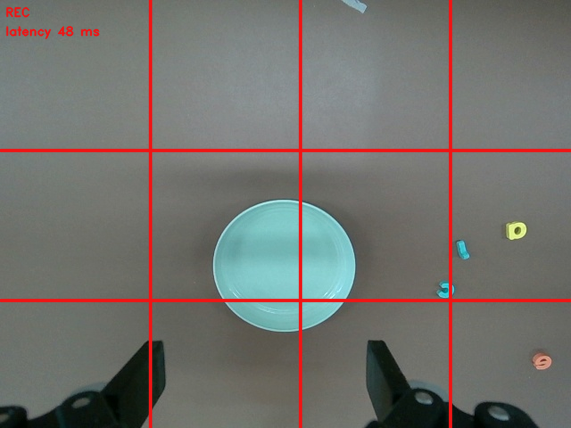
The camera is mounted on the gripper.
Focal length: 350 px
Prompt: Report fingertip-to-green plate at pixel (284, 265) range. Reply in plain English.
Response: The green plate at pixel (284, 265) is 33.4 centimetres away.

